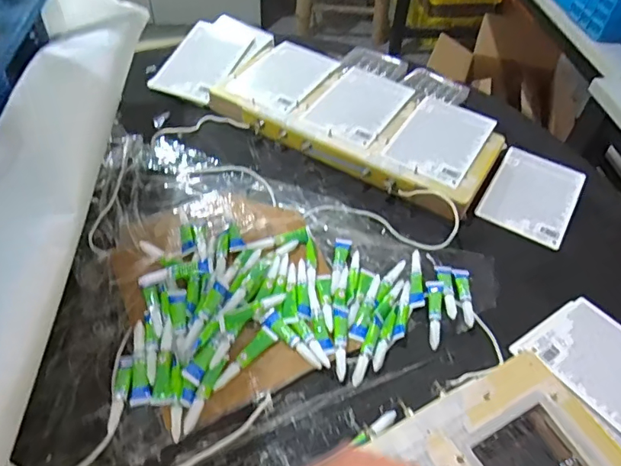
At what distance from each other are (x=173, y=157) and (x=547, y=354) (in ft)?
1.777

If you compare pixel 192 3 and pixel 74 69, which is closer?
pixel 74 69

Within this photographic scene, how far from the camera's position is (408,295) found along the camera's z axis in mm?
573

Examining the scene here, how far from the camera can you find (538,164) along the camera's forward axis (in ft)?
2.424

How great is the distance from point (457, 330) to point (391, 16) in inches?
84.86

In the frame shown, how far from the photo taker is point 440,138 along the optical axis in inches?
28.14

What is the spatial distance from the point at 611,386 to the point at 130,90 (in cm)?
78.0

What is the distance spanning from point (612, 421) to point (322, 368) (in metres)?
0.291

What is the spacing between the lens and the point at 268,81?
0.775 metres

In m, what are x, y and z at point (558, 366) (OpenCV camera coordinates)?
(0.265, 0.143, 0.528)

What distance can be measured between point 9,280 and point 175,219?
0.266 m

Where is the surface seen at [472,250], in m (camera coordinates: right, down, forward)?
(0.211, 0.022, 0.641)

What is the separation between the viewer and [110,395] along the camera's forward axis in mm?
483

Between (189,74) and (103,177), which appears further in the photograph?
(189,74)

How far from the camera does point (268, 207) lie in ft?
2.129

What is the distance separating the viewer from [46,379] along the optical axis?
492mm

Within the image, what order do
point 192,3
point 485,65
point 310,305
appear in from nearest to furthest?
point 310,305
point 485,65
point 192,3

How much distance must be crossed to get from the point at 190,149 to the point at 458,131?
15.44 inches

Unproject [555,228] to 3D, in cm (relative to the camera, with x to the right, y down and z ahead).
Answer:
(32.3, -0.7, 65.0)

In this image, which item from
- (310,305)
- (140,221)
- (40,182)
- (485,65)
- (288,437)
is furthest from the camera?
(485,65)

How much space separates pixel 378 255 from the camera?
0.614 metres

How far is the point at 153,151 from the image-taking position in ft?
2.334

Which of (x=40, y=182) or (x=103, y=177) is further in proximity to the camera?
(x=103, y=177)
